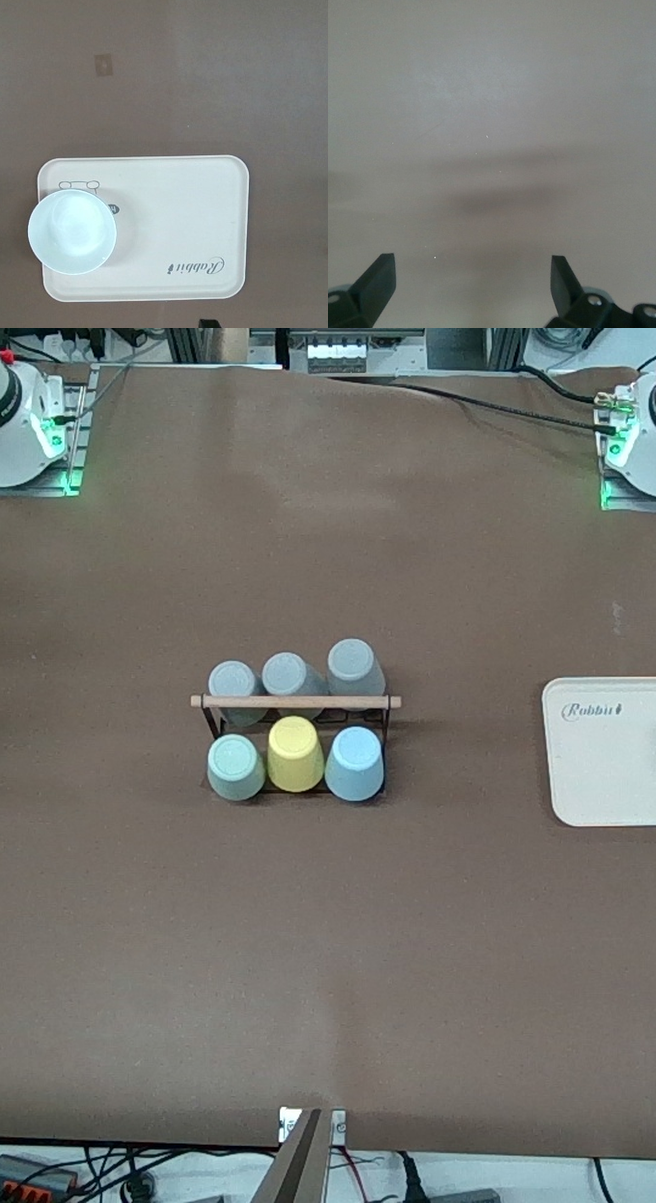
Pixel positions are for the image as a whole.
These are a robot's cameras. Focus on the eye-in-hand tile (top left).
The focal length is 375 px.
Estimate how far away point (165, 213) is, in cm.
55.7
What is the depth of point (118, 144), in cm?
54.1
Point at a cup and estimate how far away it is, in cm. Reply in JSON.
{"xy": [72, 232], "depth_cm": 54.7}
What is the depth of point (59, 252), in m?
0.541
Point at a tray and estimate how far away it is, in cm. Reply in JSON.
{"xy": [187, 231], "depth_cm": 56.1}
